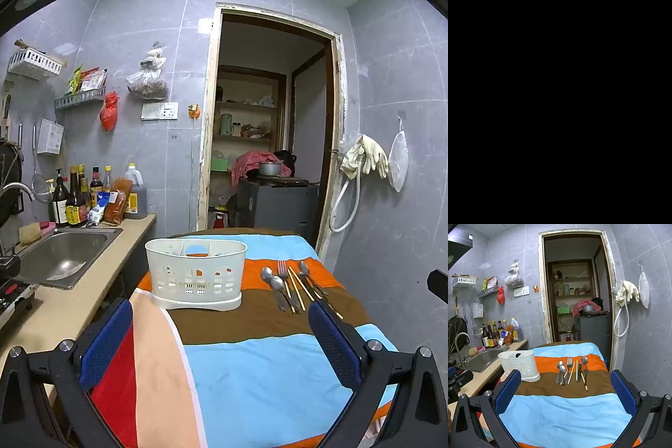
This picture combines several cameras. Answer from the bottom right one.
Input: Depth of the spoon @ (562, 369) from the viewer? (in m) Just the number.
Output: 0.476
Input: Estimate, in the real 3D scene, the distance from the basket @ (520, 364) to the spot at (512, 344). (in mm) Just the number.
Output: 637
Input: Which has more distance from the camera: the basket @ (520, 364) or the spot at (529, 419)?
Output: basket @ (520, 364)
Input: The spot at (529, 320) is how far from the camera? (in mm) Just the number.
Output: 1049
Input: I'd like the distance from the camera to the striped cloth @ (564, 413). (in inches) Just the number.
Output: 9.6
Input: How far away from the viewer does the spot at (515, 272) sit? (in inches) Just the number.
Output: 33.6
